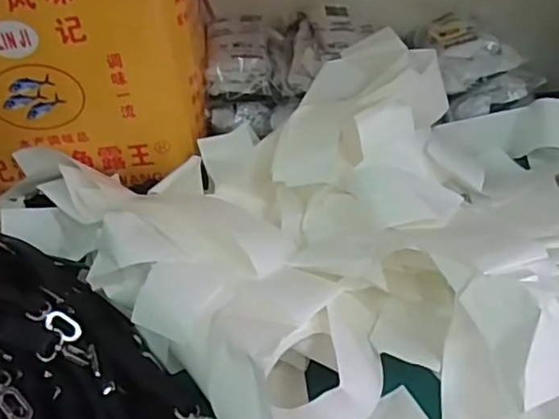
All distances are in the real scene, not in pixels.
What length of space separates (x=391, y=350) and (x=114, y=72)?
395mm

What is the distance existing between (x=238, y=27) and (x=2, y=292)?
1.539 feet

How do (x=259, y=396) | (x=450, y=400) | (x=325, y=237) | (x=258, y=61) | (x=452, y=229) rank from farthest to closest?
(x=258, y=61) → (x=325, y=237) → (x=452, y=229) → (x=450, y=400) → (x=259, y=396)

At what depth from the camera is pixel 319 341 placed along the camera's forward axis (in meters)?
0.50

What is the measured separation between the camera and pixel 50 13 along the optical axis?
61.2 centimetres

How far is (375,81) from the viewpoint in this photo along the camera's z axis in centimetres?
66.0

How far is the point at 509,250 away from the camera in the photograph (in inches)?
18.93

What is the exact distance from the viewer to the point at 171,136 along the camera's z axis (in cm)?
70.6

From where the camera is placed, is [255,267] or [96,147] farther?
[96,147]

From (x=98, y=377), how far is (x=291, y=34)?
0.52 metres

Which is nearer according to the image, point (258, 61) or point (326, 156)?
point (326, 156)

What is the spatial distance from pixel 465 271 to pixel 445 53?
37.7 centimetres

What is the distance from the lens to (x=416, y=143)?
632 mm

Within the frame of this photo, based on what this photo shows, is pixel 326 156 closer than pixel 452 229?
No

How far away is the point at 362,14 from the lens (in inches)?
36.22

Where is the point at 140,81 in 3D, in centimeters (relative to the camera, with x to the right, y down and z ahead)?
(-14.8, -13.5, 66.8)

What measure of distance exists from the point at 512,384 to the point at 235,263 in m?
0.23

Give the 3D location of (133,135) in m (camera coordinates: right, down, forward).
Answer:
(-0.163, -0.082, 0.700)

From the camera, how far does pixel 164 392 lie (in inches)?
19.25

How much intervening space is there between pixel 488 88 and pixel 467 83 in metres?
0.04

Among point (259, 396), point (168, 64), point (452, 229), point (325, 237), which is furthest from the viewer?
point (168, 64)

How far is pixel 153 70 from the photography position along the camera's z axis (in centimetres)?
66.6

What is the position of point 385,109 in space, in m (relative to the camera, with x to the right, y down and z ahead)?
(0.105, -0.099, 0.625)
